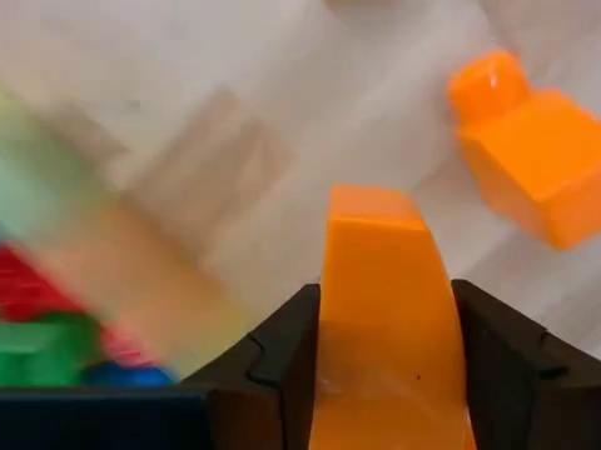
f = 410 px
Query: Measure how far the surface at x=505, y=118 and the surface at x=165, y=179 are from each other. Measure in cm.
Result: approx. 13.7 centimeters
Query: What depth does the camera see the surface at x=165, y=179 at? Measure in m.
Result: approx. 0.181 meters
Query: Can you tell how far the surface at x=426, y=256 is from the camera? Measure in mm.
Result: approx. 79 millimeters
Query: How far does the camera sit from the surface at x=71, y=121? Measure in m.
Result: approx. 0.178 meters
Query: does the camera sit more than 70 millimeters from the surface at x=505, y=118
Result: yes
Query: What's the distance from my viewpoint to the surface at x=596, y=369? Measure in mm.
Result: approx. 58 millimeters
